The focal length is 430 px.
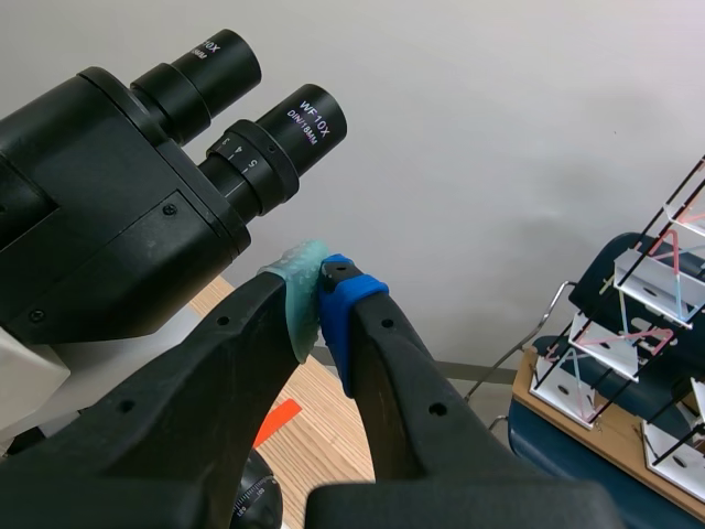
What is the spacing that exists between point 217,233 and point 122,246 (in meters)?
0.029

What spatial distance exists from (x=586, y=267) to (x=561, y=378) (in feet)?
1.360

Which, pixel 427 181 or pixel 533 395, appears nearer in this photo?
pixel 533 395

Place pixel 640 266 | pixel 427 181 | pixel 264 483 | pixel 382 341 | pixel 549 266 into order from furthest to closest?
pixel 549 266 → pixel 427 181 → pixel 640 266 → pixel 264 483 → pixel 382 341

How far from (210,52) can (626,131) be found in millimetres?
1196

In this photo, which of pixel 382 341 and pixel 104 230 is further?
pixel 104 230

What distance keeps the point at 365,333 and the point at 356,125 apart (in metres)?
1.038

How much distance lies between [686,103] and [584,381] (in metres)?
0.741

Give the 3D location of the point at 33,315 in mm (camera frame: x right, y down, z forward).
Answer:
(-92, 15, 120)

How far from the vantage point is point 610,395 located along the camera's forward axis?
1090 millimetres

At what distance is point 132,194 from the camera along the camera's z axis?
0.437 feet

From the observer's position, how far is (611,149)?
1.115 m

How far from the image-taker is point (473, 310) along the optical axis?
4.732ft

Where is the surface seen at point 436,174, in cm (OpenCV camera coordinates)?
(20.5, -23.3, 114.9)

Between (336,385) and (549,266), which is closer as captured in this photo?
(336,385)

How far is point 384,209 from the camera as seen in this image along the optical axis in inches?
47.65

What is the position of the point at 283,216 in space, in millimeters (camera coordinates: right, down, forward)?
(-214, -128, 1216)

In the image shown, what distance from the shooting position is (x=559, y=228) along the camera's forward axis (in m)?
1.253

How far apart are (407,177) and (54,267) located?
3.534ft

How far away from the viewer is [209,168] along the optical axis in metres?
0.158

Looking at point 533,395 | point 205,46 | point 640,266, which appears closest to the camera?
point 205,46

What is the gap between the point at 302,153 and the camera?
0.566 ft

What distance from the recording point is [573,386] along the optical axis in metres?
1.082
